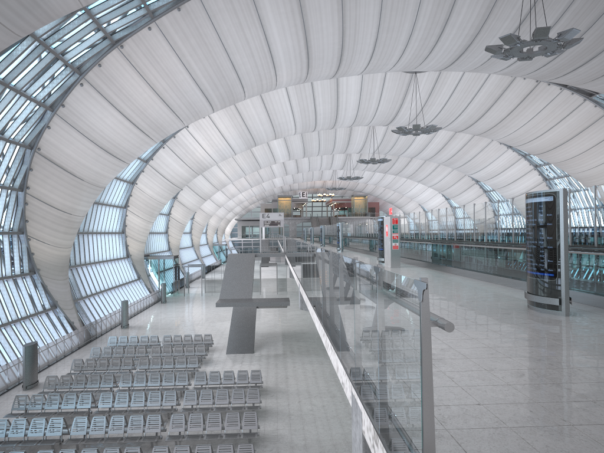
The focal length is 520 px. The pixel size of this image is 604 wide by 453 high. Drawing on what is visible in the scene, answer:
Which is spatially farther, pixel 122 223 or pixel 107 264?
pixel 122 223

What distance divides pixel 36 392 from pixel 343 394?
40.2 feet

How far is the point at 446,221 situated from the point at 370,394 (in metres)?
18.1

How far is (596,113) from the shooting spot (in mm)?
44954

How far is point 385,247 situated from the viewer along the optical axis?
759 inches

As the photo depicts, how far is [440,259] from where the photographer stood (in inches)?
667

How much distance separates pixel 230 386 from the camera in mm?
21475

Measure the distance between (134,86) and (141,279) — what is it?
25861 millimetres

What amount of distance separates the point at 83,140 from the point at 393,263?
1830cm

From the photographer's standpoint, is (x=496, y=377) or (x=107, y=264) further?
(x=107, y=264)

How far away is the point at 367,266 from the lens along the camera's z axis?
3609 millimetres

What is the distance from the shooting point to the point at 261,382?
20322 mm

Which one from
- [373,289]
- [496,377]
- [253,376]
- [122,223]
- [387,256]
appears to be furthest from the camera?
[122,223]

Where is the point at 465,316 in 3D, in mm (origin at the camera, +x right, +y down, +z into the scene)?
(2438, 1340, 7791)

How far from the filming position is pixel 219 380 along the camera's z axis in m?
20.3

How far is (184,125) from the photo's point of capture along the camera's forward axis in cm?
3299

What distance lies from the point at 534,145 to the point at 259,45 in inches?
1350

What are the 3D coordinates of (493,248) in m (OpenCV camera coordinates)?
(4.69, 0.54, 12.82)

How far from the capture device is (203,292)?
174 feet

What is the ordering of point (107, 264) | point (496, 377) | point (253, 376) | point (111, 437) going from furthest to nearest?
point (107, 264) → point (253, 376) → point (111, 437) → point (496, 377)

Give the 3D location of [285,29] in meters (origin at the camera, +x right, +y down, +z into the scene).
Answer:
(-0.87, -10.15, 26.92)

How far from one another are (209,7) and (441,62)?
15790mm

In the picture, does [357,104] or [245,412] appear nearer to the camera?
[245,412]
